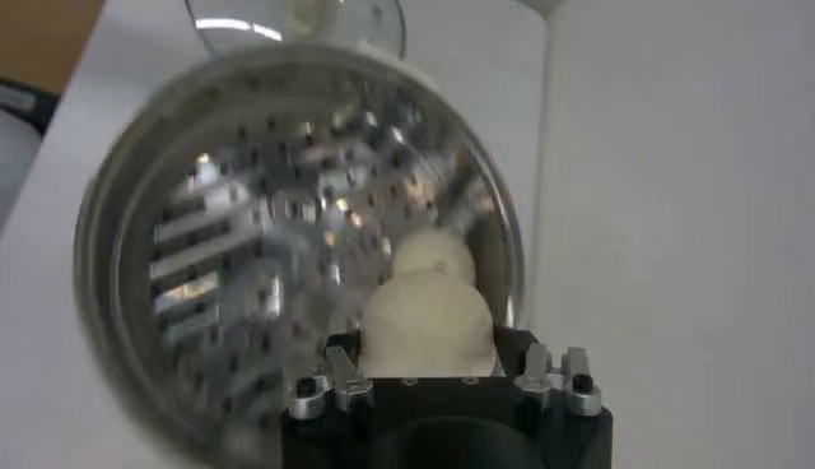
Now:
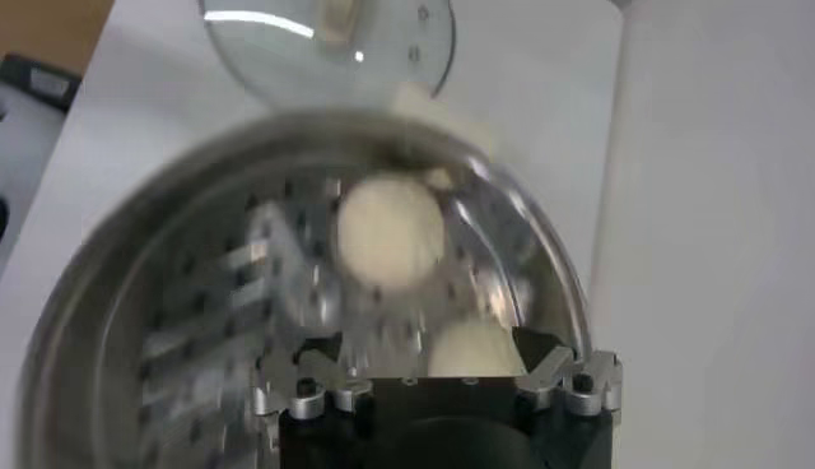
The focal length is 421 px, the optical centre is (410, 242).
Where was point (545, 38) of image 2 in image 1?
[478, 38]
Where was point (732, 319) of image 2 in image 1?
[634, 236]
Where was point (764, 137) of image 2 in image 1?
[645, 97]
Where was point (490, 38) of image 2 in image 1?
[433, 37]
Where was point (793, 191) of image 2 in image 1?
[666, 132]
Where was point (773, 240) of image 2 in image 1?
[656, 170]
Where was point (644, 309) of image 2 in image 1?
[572, 247]
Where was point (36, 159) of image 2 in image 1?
[7, 163]
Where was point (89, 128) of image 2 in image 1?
[91, 95]
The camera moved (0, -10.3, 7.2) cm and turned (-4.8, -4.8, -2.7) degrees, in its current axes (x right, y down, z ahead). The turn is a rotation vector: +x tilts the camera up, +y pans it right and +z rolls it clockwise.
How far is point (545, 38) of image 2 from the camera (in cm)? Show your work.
Same point in image 1: (478, 38)
Lens distortion: small
With the camera's turn undone = (478, 38) rotated by (4.8, 4.8, 2.7) degrees = (530, -7)
Disparity in y = -7 - 38 = -45 px
Pixels from centre = -7 - 242 = -249 px
Depth = (focal length * move down - pixels from centre * move ahead) / disparity = (421 * (-10.3) - (-249) * 7.2) / (-45) = (-4336.3 - (-1792.8)) / (-45) = -2543.5 / (-45) = 56.5 cm
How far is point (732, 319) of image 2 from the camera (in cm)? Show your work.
Same point in image 1: (634, 236)
Lens distortion: small
With the camera's turn undone = (634, 236) rotated by (4.8, 4.8, 2.7) degrees = (683, 211)
Disparity in y = 211 - 319 = -108 px
Pixels from centre = 211 - 242 = -31 px
Depth = (focal length * move down - pixels from centre * move ahead) / disparity = (421 * (-10.3) - (-31) * 7.2) / (-108) = (-4336.3 - (-223.2)) / (-108) = -4113.1 / (-108) = 38.1 cm
